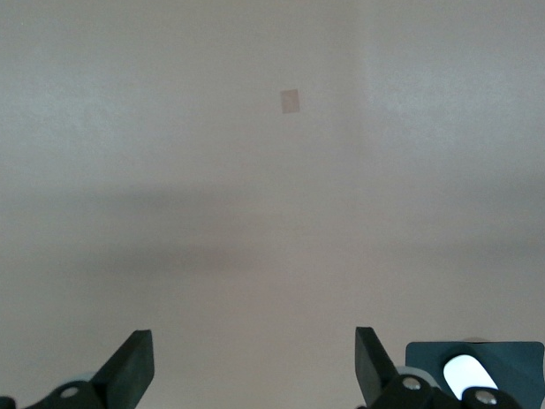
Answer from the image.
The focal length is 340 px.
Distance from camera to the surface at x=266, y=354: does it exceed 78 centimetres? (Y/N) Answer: N
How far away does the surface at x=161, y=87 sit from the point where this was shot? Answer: 46.0 centimetres
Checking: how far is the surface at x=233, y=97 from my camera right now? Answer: 45.9 centimetres
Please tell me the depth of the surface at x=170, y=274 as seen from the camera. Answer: 50.6 centimetres
